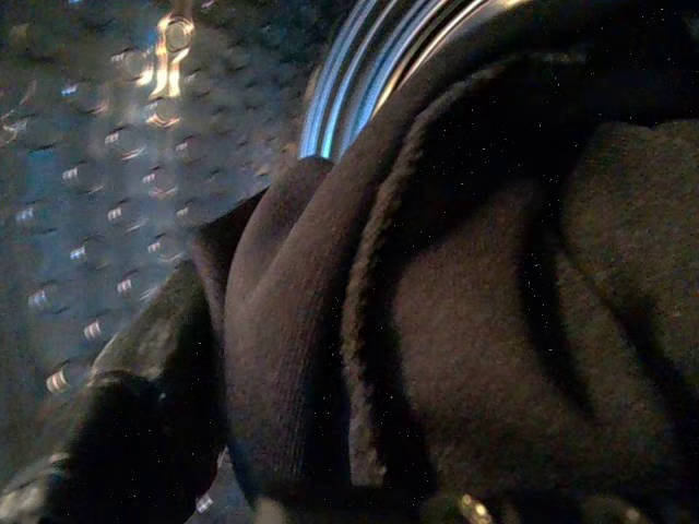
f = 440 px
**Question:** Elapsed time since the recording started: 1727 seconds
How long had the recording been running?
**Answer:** 1727 seconds

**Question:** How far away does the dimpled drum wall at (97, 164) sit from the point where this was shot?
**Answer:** around 28.6 centimeters

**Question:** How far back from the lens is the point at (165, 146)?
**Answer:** around 33.5 centimeters

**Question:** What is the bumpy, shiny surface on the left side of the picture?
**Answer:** A metal drum wall

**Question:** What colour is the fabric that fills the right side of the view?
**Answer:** It is a very dark brown, close to black.

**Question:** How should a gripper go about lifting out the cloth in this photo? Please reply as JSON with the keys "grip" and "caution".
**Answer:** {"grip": "pinch a raised fold of the fabric and lift slowly", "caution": "avoid snagging or stretching the cloth"}

